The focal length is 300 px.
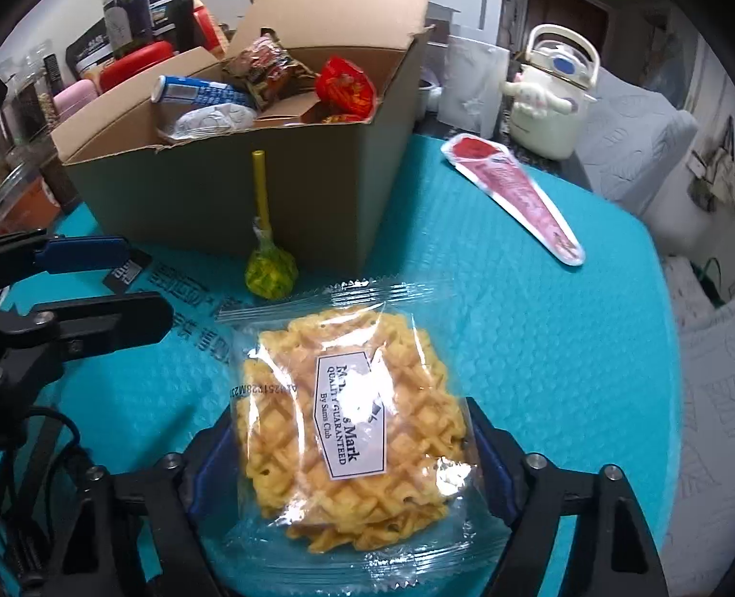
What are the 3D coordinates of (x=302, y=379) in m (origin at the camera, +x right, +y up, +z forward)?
(-0.022, -0.027, 0.095)

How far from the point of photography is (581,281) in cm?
15.9

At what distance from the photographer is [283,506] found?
73mm

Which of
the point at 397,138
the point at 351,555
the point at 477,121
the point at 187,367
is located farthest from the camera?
the point at 477,121

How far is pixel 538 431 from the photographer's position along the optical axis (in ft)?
0.35

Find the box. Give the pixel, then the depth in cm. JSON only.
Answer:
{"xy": [226, 192], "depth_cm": 11.5}

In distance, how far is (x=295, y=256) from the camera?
14.7cm

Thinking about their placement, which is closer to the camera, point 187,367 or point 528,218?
point 187,367

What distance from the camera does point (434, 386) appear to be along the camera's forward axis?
9.5 centimetres

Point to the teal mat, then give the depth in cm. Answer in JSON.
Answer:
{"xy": [553, 350], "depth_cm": 13.2}

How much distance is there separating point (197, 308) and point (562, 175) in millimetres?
397

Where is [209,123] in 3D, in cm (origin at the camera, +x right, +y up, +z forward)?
(-13.2, 15.4, 19.6)

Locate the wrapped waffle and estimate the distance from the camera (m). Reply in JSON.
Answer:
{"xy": [356, 437], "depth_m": 0.083}

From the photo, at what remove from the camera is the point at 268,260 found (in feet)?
0.43

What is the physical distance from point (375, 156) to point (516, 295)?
106 mm

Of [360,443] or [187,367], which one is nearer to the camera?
[360,443]

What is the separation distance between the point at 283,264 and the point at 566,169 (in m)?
0.38

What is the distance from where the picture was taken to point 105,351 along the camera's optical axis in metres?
0.06

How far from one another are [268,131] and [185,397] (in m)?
0.12

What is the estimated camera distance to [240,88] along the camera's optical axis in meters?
0.23
